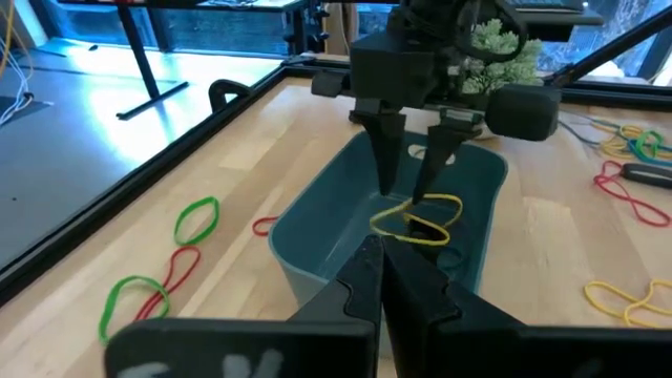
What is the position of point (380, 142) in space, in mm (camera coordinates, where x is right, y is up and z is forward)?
(35, 42, 285)

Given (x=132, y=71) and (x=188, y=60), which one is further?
(x=188, y=60)

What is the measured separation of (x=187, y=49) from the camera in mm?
3514

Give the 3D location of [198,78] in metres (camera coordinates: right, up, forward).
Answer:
(-1.333, 1.088, 3.219)

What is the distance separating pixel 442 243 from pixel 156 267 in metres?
0.26

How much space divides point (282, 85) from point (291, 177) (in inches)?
12.77

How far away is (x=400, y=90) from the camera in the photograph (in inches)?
8.26

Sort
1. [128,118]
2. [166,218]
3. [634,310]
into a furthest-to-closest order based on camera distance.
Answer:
[128,118] > [166,218] > [634,310]

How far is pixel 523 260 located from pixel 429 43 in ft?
0.72

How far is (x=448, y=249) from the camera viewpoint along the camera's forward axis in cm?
32.1

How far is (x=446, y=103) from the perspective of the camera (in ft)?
0.82

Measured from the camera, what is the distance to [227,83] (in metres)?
0.59

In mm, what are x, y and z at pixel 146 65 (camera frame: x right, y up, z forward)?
(-1603, 1057, 2806)

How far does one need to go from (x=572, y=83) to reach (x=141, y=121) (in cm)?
272.3

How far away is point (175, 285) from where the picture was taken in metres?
0.29

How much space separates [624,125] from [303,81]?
21.80 inches

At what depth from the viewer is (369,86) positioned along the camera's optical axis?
0.717 feet

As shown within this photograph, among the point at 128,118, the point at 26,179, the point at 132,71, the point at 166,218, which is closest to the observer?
the point at 166,218

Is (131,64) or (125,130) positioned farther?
(131,64)

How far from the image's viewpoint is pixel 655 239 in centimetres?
33.3

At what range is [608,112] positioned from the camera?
0.56 meters

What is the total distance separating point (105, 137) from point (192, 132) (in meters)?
2.32

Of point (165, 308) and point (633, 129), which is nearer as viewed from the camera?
point (165, 308)
